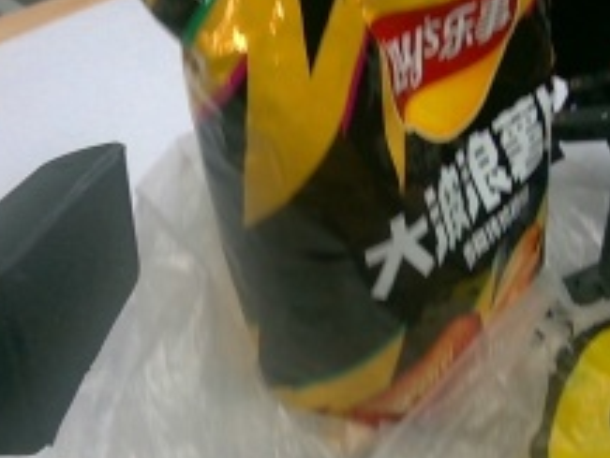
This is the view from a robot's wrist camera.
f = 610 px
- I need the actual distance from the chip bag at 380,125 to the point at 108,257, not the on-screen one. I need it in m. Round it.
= 0.08
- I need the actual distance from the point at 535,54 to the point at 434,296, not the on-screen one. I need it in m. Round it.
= 0.08
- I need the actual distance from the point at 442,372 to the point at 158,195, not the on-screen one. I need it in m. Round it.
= 0.17
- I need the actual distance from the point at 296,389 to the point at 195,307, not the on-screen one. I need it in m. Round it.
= 0.08
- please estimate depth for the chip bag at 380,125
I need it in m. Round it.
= 0.15
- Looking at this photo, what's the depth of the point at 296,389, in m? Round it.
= 0.19
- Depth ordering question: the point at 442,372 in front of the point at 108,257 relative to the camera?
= no
